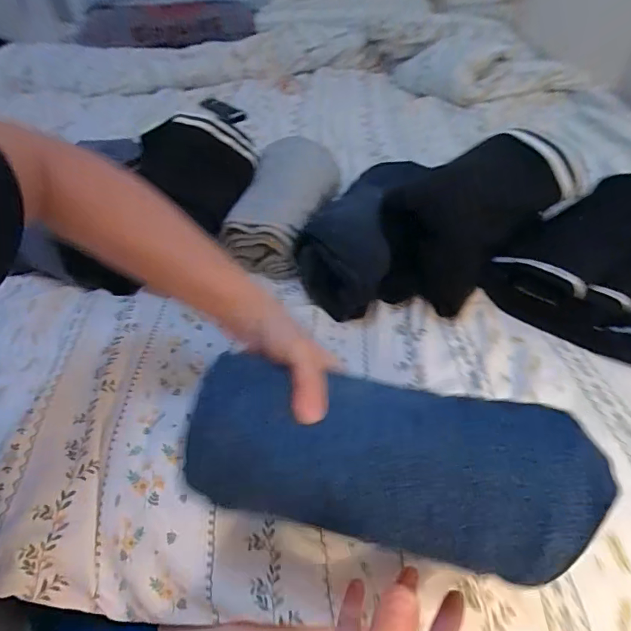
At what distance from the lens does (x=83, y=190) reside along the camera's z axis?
0.34 metres

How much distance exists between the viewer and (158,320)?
0.53 m

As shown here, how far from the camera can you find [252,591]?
0.33 metres

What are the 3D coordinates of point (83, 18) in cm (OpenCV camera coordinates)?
(-91.3, -116.7, 170.5)

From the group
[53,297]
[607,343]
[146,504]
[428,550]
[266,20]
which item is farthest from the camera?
[266,20]

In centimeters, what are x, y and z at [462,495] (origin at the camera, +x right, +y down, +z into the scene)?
(8.2, 10.0, 24.1)

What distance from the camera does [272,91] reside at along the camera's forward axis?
116.6cm

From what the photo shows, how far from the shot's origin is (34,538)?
0.34 metres

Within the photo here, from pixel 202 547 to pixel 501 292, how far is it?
414mm

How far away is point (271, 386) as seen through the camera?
295mm

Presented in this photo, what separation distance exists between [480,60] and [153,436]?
1.02 meters

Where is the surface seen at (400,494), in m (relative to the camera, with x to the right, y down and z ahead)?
(0.048, 0.102, 0.246)

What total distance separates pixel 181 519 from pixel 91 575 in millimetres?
83

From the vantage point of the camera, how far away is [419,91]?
1.03 meters

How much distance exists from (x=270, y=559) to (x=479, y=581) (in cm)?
15.8

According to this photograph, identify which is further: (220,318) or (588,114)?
(588,114)

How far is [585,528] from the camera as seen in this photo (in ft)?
0.73

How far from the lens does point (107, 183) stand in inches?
13.34

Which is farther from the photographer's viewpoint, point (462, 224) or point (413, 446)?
point (462, 224)

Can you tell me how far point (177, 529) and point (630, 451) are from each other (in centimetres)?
37.9

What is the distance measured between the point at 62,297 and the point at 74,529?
0.30 metres

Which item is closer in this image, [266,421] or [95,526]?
[266,421]

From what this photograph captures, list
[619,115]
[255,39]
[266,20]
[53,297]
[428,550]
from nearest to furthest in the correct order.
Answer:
[428,550] → [53,297] → [619,115] → [255,39] → [266,20]
